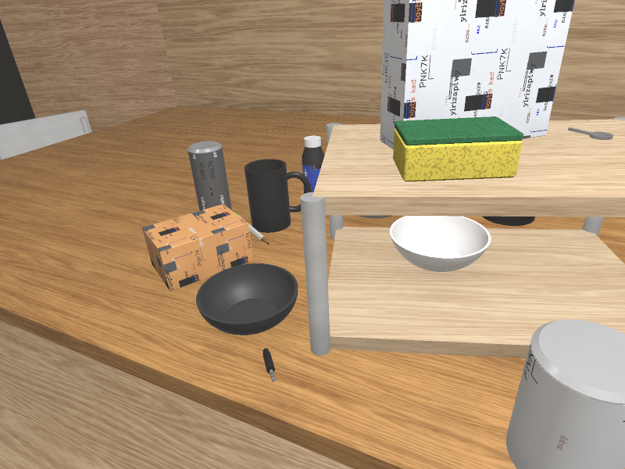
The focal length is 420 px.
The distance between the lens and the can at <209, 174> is 65.7 centimeters.
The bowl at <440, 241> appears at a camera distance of 57.9 centimeters.
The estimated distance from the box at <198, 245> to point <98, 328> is 14.9 centimeters.
